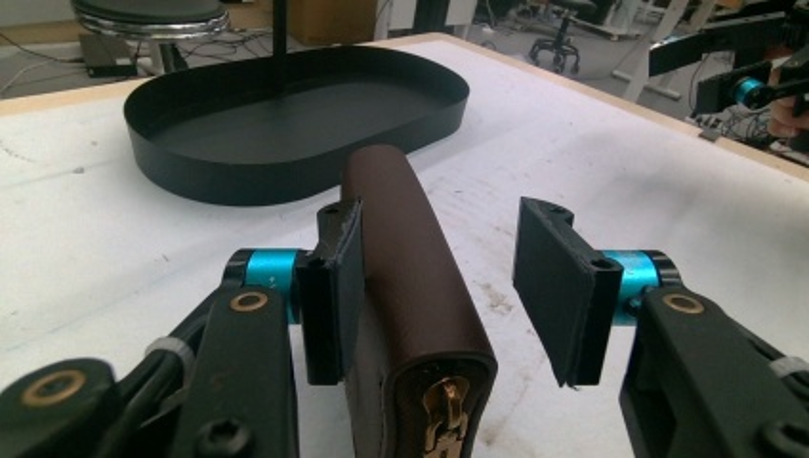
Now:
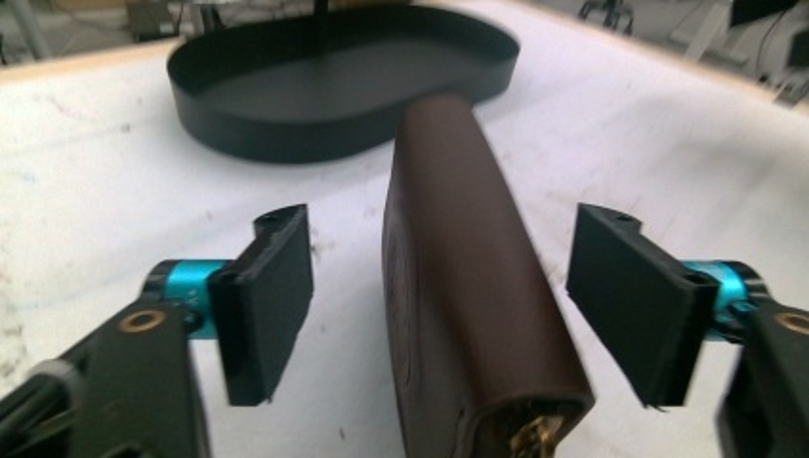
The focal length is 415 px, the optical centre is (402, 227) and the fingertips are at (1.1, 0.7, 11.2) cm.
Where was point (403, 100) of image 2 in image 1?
[359, 140]
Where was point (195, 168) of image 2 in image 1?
[151, 211]
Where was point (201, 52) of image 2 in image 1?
[159, 94]
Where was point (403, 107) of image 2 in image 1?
[350, 151]
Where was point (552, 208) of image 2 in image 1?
[501, 242]
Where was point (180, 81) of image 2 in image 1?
[137, 124]
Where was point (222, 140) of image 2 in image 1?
[179, 183]
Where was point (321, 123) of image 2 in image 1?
[278, 165]
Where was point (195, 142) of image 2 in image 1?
[152, 185]
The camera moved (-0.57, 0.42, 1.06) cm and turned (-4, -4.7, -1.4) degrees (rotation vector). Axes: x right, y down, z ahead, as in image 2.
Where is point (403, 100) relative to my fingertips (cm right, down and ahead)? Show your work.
Match in image 1: (359, 140)
Lens distortion: small, but the parallax is too slight for a reliable depth
Depth: about 26.2 cm
Right of the camera = (x - centre x) * depth / focal length = (403 - 402) * 26.2 / 415 = 0.1 cm
Down from the camera = (y - centre y) * depth / focal length = (100 - 227) * 26.2 / 415 = -8.0 cm
Offset = (right, down, depth) - fingertips = (0.1, -8.0, 26.2) - (1.1, 0.7, 11.2) = (-1.0, -8.7, 15.0) cm
Between the fingers? no
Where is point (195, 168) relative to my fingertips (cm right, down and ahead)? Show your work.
Match in image 1: (151, 211)
Lens distortion: small
Corrected for the turn = (151, 211) rotated by (4, 4.7, 1.4) degrees = (195, 178)
Parallax in y = 178 - 168 = 10 px
Pixels from centre = 178 - 227 = -49 px
Depth = (focal length * move down - pixels from centre * move ahead) / parallax = (415 * 0.42 - (-49) * 1.06) / 10 = (174.3 - (-51.94)) / 10 = 226.24 / 10 = 22.6 cm
Right of the camera = (x - centre x) * depth / focal length = (195 - 402) * 22.6 / 415 = -11.3 cm
Down from the camera = (y - centre y) * depth / focal length = (168 - 227) * 22.6 / 415 = -3.2 cm
Offset = (right, down, depth) - fingertips = (-11.3, -3.2, 22.6) - (1.1, 0.7, 11.2) = (-12.4, -3.9, 11.4) cm
Between the fingers? no
